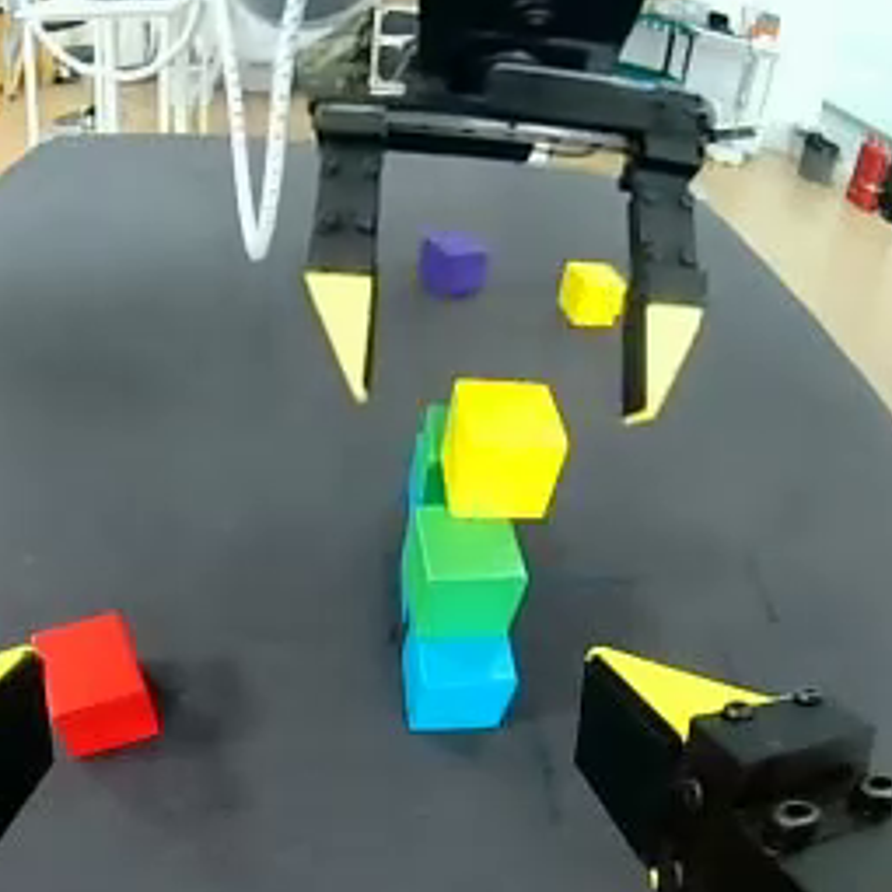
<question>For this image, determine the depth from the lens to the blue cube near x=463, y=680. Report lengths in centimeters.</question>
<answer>~20.8 cm</answer>
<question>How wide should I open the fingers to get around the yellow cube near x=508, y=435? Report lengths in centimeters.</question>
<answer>~3.4 cm</answer>
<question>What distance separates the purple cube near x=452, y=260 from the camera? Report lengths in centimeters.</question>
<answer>~44.0 cm</answer>
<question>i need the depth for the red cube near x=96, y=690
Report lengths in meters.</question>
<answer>~0.191 m</answer>
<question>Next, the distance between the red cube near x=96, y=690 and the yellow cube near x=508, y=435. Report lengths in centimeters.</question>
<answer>~13.8 cm</answer>
